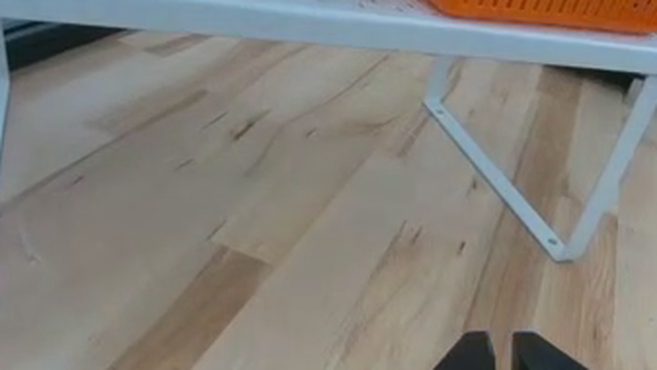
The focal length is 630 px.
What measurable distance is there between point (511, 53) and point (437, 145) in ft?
0.68

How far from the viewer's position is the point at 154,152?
0.40 m

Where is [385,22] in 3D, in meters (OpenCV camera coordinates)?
(0.022, -0.060, 0.242)

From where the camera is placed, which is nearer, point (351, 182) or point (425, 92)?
point (351, 182)

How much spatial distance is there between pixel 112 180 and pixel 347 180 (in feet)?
0.44

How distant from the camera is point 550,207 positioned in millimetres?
418

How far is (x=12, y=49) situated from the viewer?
0.46 meters

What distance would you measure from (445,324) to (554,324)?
62mm

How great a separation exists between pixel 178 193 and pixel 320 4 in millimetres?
168

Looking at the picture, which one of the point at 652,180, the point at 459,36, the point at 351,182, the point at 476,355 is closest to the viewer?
the point at 476,355

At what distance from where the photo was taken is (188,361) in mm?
270

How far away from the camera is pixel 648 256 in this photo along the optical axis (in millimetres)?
386

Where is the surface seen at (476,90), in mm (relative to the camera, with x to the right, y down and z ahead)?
(135, -86, 569)

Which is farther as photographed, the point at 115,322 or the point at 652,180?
the point at 652,180

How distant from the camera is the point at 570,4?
10.57 inches

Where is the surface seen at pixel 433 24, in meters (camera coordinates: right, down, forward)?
(0.042, -0.062, 0.249)

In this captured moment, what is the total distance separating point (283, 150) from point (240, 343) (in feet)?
0.56

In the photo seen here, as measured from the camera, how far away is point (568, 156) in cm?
48.7

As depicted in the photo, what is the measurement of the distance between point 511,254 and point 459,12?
0.539 ft

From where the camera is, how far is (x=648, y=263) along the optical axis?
377 mm

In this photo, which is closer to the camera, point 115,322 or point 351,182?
point 115,322

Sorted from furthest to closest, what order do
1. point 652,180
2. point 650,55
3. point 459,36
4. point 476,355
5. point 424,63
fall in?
point 424,63 → point 652,180 → point 650,55 → point 459,36 → point 476,355

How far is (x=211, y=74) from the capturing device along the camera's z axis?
19.77 inches
